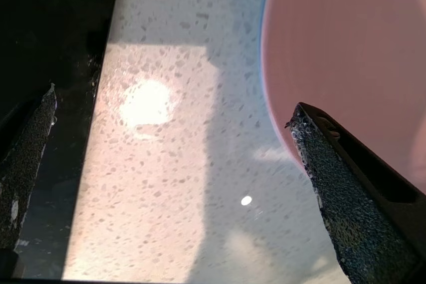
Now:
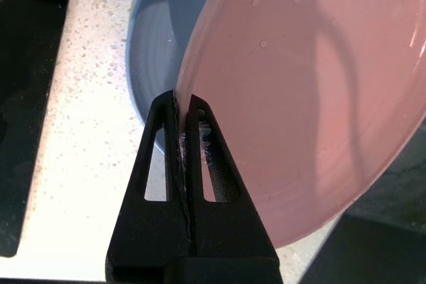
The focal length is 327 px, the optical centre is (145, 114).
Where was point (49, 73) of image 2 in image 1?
[97, 64]
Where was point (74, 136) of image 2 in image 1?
[130, 147]
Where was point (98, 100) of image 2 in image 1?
[161, 99]
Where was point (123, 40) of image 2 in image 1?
[201, 14]
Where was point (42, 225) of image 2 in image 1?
[90, 253]
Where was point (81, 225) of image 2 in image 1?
[137, 252]
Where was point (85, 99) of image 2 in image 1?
[145, 98]
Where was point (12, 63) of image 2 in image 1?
[47, 54]
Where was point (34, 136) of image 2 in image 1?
[78, 147]
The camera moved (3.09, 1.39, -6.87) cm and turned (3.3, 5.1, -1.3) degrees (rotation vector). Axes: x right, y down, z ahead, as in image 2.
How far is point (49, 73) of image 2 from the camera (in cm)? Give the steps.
Same point in image 1: (97, 64)
Lens distortion: small
Corrected for the turn = (97, 64) rotated by (-3.3, -5.1, 1.3) degrees = (68, 81)
Parallax in x = 68 - 49 = 19 px
Pixels from centre = 68 - 145 = -77 px
Depth = (focal length * move right - pixels from centre * move ahead) / parallax = (327 * 3.09 - (-77) * (-6.87)) / 19 = (1010.43 - 528.99) / 19 = 481.44 / 19 = 25.3 cm
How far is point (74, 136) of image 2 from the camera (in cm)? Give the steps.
Same point in image 1: (130, 147)
Lens distortion: small
Corrected for the turn = (130, 147) rotated by (-3.3, -5.1, 1.3) degrees = (99, 166)
Parallax in y = 166 - 136 = 30 px
Pixels from centre = 166 - 114 = 52 px
Depth = (focal length * move down - pixels from centre * move ahead) / parallax = (327 * 1.39 - 52 * (-6.87)) / 30 = (454.53 - (-357.24)) / 30 = 811.77 / 30 = 27.1 cm
